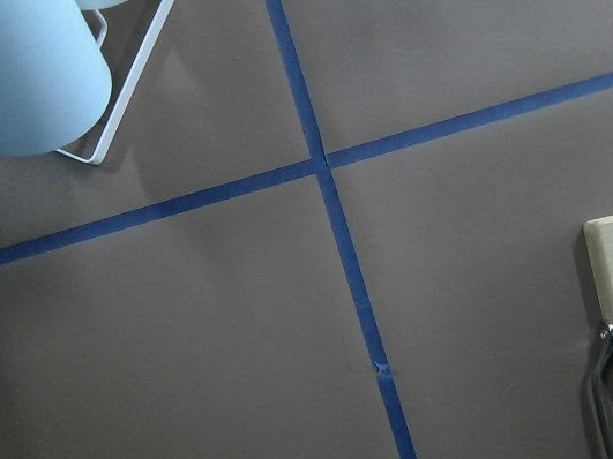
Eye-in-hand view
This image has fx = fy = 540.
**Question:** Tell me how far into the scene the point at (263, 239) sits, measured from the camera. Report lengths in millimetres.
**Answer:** 334 mm

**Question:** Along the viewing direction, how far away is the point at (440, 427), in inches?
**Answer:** 13.1 in

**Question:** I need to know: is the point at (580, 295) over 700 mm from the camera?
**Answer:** No

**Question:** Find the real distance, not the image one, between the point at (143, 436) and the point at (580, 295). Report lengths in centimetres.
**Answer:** 28.3 cm

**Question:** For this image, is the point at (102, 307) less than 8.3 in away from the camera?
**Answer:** No

